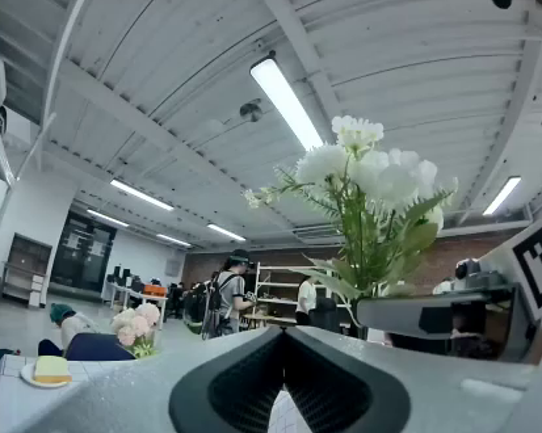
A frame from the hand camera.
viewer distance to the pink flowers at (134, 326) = 35 centimeters
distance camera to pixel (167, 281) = 490 centimeters
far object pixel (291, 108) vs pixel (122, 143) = pixel (122, 143)
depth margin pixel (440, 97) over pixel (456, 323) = 130 centimeters
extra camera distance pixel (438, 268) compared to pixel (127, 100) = 148 centimeters
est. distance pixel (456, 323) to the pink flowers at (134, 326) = 53 centimeters
